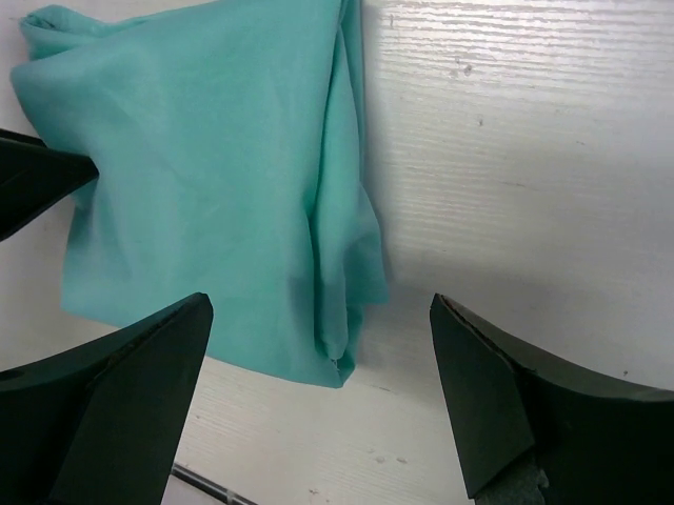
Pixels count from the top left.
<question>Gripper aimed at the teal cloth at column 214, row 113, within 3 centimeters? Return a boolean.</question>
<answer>False</answer>
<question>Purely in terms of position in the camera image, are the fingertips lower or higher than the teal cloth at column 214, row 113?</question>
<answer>The fingertips are lower in the camera image.</answer>
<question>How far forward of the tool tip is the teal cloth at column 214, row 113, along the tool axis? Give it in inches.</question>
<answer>4.3 inches ahead.</answer>
